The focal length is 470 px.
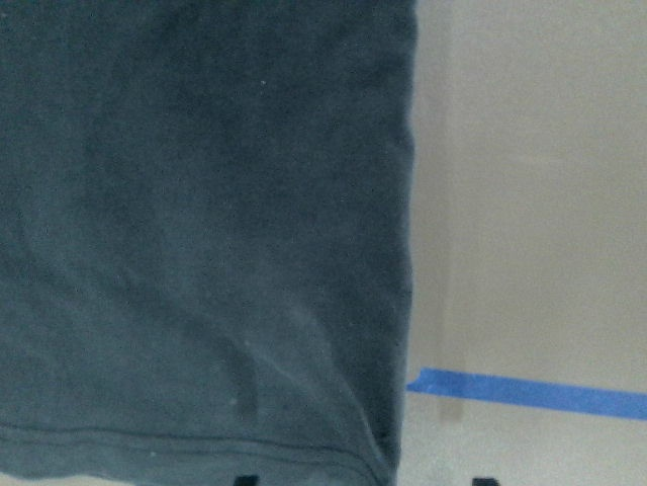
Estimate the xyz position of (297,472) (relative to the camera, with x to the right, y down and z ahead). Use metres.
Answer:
(-0.010, 0.083, 0.169)

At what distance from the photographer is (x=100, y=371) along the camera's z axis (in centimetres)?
17.7

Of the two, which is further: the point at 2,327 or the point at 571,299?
the point at 2,327

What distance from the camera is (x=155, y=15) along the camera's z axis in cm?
14.9

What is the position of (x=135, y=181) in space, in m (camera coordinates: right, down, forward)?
(-0.065, -0.020, 0.160)

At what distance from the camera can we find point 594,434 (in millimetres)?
163

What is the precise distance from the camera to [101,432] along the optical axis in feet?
0.59

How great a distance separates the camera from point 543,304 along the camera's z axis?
15.6 cm

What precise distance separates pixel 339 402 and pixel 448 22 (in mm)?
127

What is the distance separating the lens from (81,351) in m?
0.18

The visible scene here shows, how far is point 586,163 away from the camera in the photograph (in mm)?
146

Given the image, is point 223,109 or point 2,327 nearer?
point 223,109

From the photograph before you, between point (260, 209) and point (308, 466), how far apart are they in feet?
0.31

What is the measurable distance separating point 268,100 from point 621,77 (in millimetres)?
108

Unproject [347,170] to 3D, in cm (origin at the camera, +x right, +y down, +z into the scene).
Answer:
(0.7, -2.3, 15.2)

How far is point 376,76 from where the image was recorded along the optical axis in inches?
5.73

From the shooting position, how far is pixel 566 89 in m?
0.14

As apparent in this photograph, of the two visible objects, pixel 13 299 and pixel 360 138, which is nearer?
pixel 360 138

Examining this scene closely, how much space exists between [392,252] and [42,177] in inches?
4.89

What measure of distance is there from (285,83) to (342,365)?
9.4cm

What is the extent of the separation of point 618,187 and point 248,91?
121mm
